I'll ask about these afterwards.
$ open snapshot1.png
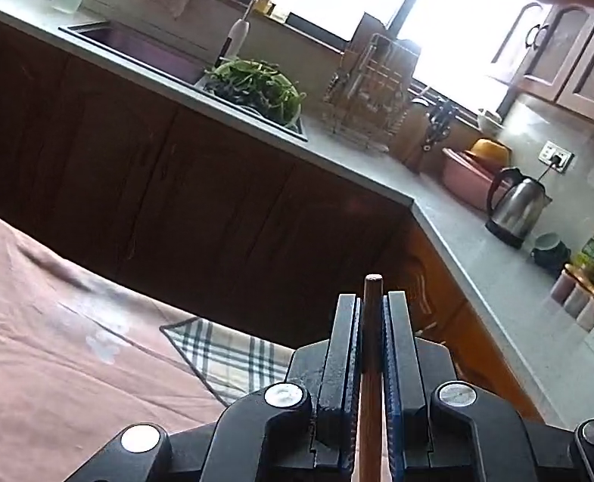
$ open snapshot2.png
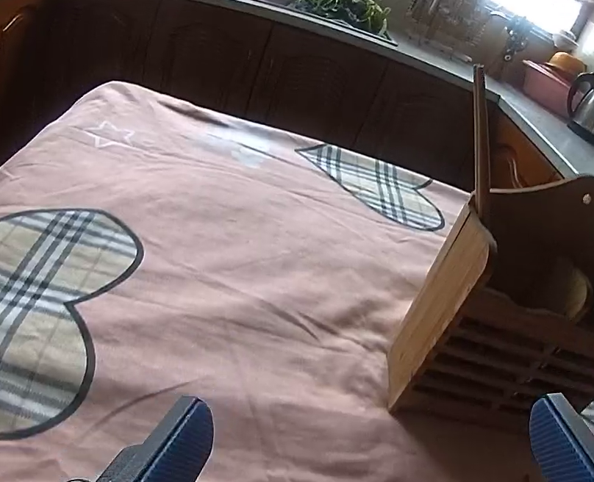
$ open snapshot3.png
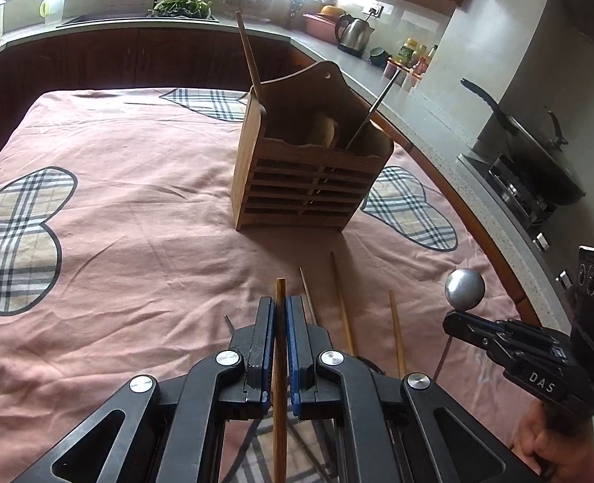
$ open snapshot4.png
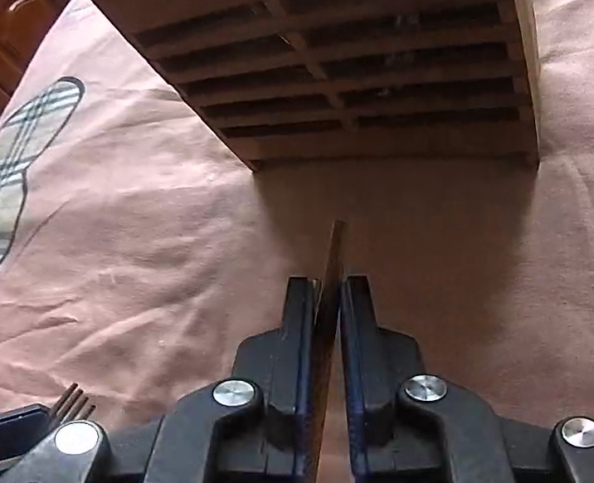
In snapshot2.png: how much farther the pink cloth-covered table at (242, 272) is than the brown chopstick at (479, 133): 114 millimeters
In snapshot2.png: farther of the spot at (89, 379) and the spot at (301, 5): The spot at (301, 5)
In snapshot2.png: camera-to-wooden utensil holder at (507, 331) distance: 237 millimeters
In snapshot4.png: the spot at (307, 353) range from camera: 96 millimeters
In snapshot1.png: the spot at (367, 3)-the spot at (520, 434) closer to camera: The spot at (520, 434)
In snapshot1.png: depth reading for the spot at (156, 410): 412 millimeters
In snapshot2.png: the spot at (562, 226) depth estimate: 260 millimeters
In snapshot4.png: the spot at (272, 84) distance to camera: 189 millimeters
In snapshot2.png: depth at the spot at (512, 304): 227 millimeters
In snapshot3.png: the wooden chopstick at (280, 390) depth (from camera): 109 millimeters
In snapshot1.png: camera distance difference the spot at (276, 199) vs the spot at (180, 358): 841 millimeters
